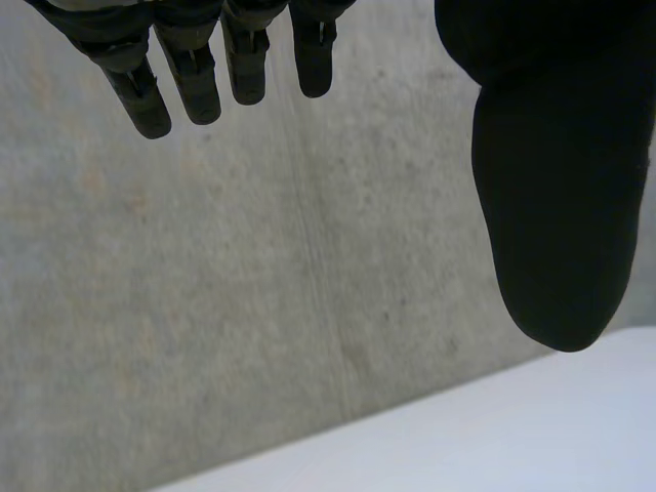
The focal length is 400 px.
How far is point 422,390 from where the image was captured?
693 millimetres

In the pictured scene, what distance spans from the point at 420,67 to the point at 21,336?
77.2cm

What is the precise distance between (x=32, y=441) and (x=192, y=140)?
1.529ft

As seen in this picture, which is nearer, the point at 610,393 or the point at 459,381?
the point at 610,393

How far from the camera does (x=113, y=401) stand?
0.556m

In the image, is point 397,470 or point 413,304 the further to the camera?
point 413,304

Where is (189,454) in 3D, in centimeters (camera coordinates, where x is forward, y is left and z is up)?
(57.7, 20.2, -29.7)

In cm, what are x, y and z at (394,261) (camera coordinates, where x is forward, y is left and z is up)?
(69.9, -11.3, -2.2)

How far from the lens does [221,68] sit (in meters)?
0.637

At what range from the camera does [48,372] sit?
1.760ft

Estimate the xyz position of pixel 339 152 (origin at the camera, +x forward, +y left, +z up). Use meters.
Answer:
(0.689, -0.018, 0.166)

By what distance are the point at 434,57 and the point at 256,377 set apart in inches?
25.88

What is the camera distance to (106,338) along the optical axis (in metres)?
0.560

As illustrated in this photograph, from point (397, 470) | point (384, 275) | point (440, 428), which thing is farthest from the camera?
point (384, 275)

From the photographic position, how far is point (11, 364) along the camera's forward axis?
1.724 ft

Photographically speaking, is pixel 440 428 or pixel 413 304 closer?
pixel 440 428

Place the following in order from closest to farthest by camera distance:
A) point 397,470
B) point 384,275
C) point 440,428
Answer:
point 397,470, point 440,428, point 384,275

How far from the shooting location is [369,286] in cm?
68.2

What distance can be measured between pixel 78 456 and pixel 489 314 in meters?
0.688

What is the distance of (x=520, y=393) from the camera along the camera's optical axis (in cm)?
63.2

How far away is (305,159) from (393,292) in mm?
270

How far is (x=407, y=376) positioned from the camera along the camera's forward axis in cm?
68.8

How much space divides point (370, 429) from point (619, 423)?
1.066 feet
